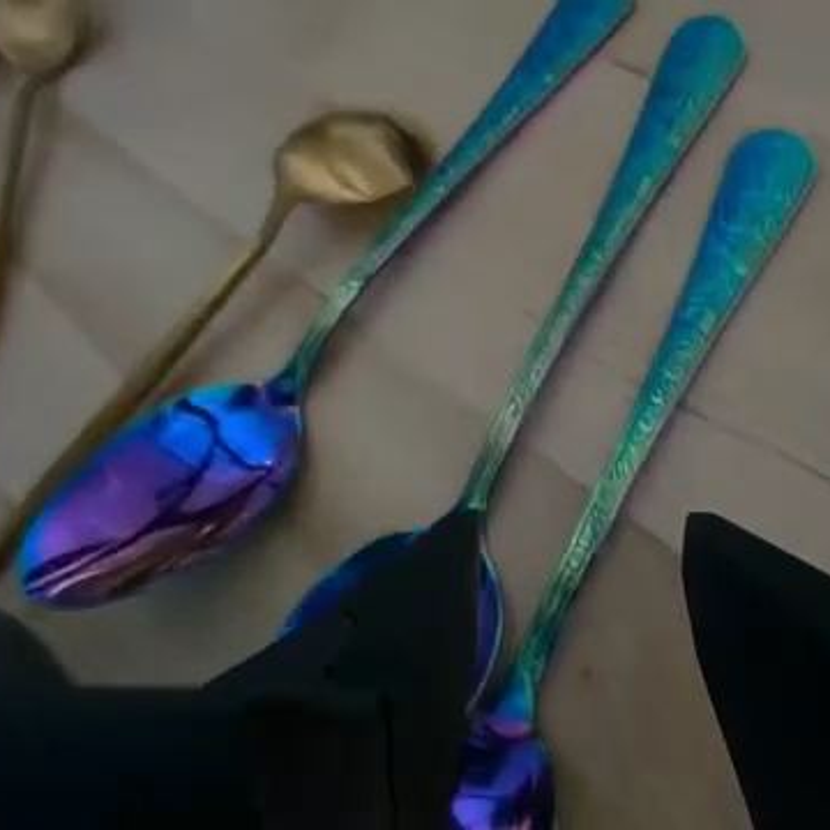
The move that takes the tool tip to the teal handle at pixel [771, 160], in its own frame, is four centimetres to the right, five centimetres up and eight centimetres forward.
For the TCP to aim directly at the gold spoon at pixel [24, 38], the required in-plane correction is seventeen centimetres to the left and nine centimetres up.
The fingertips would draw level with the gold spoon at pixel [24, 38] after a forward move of sixteen centimetres.
